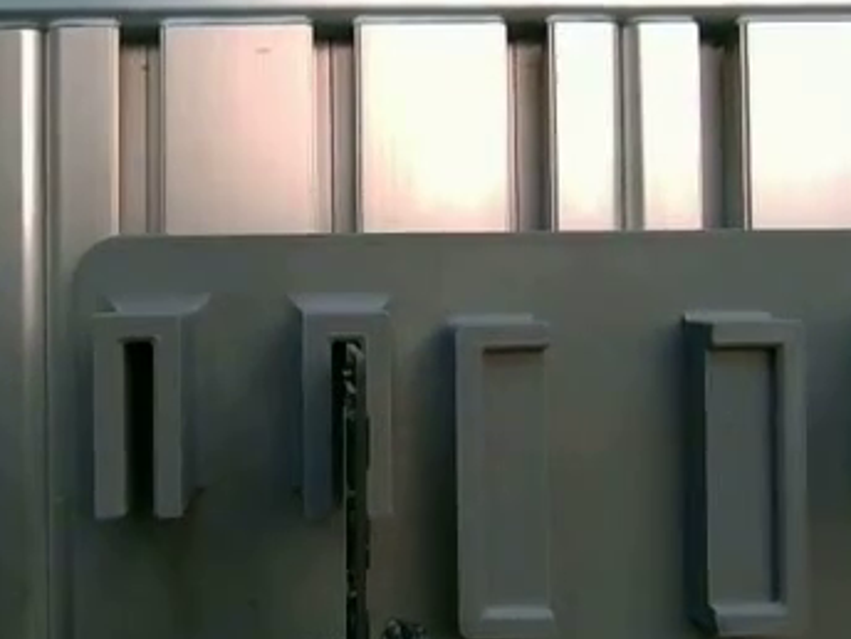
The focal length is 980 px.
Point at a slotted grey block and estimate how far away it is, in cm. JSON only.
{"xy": [745, 499], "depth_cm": 18.3}
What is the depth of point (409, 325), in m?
0.192
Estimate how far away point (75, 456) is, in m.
0.197
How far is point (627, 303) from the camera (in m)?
0.193
